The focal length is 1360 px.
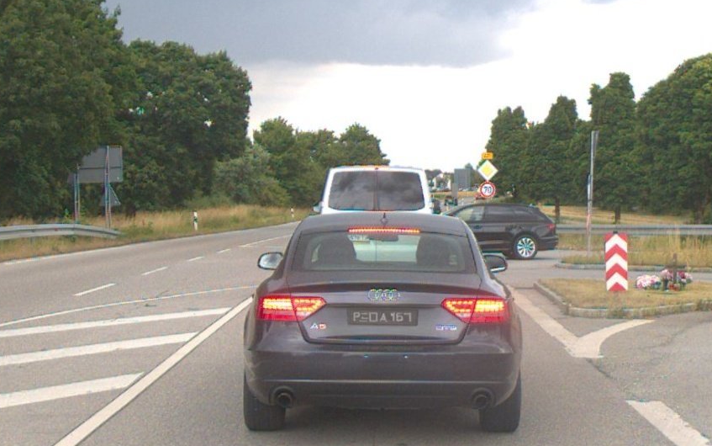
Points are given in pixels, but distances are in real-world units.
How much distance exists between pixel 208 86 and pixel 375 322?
70.2 m

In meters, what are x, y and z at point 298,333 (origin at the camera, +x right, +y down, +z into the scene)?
(-0.34, 0.63, 8.14)

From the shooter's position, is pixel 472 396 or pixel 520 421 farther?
pixel 520 421

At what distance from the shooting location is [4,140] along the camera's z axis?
43.0 meters

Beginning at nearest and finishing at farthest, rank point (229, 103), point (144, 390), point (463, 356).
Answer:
point (463, 356)
point (144, 390)
point (229, 103)

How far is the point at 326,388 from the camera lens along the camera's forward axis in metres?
8.04

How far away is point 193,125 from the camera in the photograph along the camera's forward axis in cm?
7628

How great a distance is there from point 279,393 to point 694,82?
65414 millimetres

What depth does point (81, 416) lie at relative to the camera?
31.4 feet

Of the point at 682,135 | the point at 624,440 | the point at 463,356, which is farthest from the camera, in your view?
the point at 682,135

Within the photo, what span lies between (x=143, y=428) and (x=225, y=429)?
0.54 m

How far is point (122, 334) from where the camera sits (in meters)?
15.1

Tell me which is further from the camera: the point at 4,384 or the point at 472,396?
the point at 4,384

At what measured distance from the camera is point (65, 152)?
1908 inches

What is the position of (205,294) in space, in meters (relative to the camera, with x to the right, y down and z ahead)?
(-2.38, 1.07, 21.65)

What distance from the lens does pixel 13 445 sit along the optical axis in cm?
849

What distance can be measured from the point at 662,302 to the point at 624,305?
772mm

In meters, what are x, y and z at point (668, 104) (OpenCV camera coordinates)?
(16.80, -6.06, 72.14)

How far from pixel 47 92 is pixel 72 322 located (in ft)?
89.5

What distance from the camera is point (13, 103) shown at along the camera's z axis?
42255 millimetres

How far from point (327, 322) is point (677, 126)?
6570 cm

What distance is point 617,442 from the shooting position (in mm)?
8481
